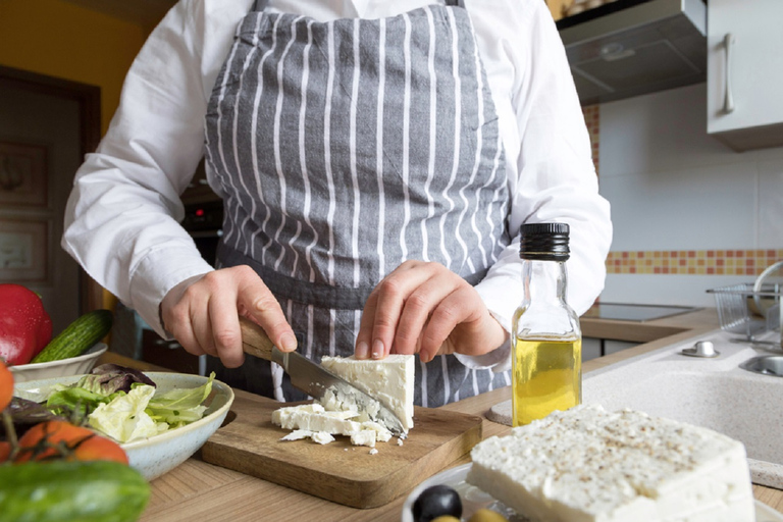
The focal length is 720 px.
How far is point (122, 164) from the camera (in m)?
1.043
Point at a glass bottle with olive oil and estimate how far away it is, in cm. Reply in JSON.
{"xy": [545, 329], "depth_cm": 68.9}
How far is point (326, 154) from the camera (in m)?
0.914
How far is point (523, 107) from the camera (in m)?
0.990
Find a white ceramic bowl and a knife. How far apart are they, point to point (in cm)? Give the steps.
White ceramic bowl: pixel (163, 442), depth ≈ 56.5 cm
Knife: pixel (315, 376), depth ≈ 74.1 cm
Offset in the image plane ≈ 10.4 cm
Depth offset = 74.1 − 56.5 = 17.6 cm
Distance = √(offset in the image plane² + depth offset²) = √(10.4² + 17.6²) = 20.4 cm
